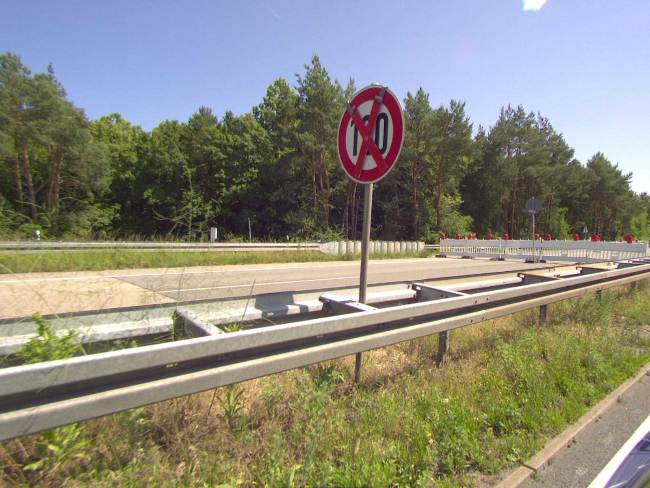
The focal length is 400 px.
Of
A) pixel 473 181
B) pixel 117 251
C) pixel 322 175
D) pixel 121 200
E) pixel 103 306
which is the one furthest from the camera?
pixel 473 181

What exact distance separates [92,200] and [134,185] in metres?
4.19

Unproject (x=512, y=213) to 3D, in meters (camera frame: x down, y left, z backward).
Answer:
(-4.38, -27.97, -59.86)

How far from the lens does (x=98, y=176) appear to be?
111 ft

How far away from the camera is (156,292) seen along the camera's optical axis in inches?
303

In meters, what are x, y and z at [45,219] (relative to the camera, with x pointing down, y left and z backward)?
(-1.87, 21.89, -31.92)

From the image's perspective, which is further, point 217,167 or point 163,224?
point 163,224

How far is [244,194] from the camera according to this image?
37.1 meters

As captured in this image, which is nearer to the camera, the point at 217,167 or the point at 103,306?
the point at 103,306

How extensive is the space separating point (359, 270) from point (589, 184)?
6789 cm

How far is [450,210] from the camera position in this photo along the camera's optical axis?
4054 cm

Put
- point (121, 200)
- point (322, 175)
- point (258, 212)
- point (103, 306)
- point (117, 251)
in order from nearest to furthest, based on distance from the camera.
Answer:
point (103, 306), point (117, 251), point (322, 175), point (258, 212), point (121, 200)

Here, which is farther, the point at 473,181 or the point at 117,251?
the point at 473,181

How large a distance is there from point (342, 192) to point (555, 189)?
32.3 m

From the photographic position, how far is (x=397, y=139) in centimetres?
299

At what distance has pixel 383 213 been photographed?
44.7m

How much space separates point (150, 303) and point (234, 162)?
1263 inches

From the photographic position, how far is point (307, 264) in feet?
50.6

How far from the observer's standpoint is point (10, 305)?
20.4ft

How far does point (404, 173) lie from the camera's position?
43315 mm

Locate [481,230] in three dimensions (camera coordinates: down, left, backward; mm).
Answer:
(-1499, -18450, -47262)

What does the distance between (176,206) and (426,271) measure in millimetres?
30595

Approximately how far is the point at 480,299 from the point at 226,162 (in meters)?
34.2
